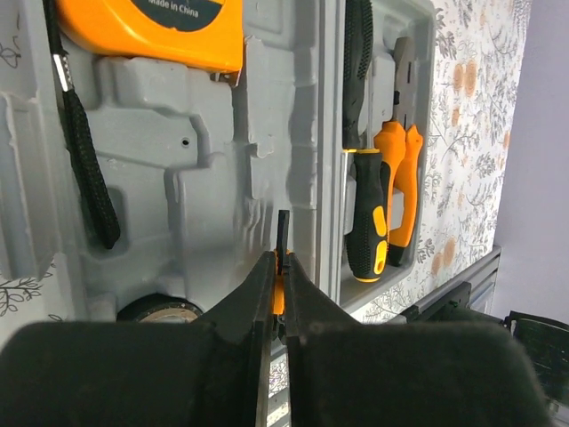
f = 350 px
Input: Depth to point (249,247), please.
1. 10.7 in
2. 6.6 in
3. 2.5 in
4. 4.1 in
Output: 2. 6.6 in
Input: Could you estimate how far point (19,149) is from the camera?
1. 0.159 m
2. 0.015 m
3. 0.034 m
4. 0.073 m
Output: 4. 0.073 m
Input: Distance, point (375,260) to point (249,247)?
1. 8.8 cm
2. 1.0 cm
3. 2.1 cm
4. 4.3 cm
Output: 1. 8.8 cm
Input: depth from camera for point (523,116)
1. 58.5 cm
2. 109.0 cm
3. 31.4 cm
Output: 1. 58.5 cm
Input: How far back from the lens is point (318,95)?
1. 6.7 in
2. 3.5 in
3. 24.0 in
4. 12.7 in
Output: 1. 6.7 in
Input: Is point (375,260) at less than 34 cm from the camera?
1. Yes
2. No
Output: 1. Yes
